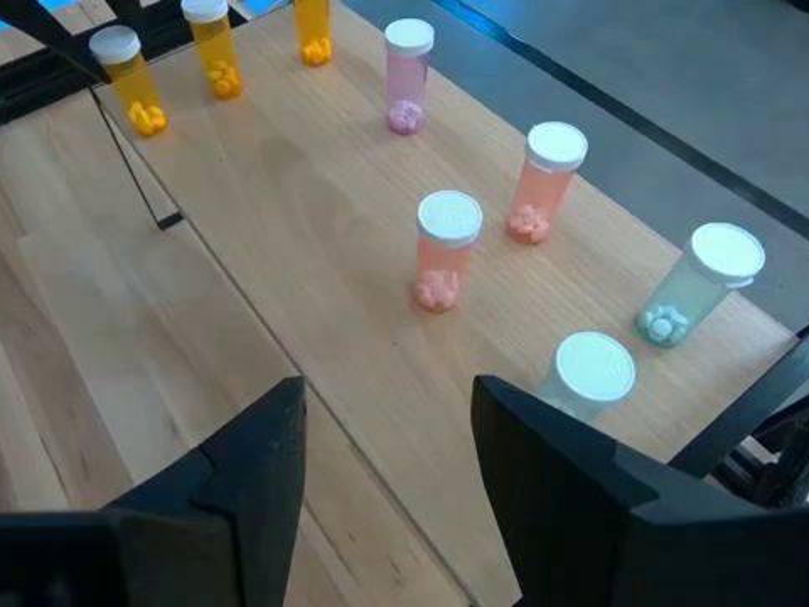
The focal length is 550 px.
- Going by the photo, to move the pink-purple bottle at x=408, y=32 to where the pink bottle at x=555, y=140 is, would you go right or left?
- Right
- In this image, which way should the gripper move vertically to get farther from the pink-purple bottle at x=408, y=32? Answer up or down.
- Down
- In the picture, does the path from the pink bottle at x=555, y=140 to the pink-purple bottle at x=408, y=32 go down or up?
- Up
